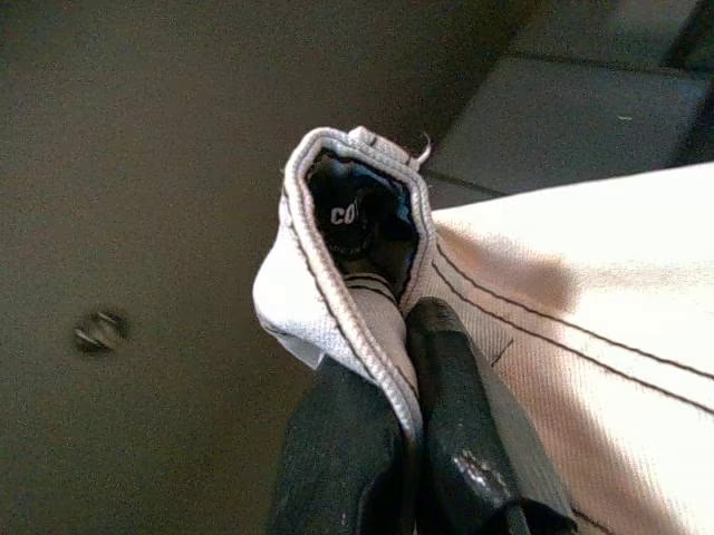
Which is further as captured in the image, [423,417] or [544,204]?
[544,204]

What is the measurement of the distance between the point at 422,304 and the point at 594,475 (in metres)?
0.048

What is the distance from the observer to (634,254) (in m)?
0.101

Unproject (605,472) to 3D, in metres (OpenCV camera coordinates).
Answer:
(0.047, 0.039, 0.086)

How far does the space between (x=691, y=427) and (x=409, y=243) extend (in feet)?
0.205

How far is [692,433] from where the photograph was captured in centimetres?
8.3

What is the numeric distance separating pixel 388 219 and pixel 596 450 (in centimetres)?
6.1

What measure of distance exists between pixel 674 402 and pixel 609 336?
0.055 ft

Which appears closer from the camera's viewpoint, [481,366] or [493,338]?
[481,366]

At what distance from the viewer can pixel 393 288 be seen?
0.289 feet

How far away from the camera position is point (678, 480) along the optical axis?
0.262 ft

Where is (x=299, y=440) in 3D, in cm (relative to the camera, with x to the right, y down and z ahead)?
(-0.8, 2.4, 6.2)

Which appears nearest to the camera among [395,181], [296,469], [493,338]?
[296,469]

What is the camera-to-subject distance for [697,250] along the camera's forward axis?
9.6 cm

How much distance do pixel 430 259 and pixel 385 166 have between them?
20 millimetres

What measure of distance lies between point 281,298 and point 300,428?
0.019m

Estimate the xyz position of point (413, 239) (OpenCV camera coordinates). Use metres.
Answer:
(0.010, -0.005, 0.084)

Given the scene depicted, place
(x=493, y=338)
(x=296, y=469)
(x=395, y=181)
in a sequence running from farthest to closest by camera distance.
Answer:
1. (x=493, y=338)
2. (x=395, y=181)
3. (x=296, y=469)

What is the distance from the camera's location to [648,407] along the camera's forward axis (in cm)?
8.8

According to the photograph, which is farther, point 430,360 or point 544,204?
point 544,204

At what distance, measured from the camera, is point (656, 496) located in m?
0.080

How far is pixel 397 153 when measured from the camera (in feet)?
0.258

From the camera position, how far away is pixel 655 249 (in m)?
0.099
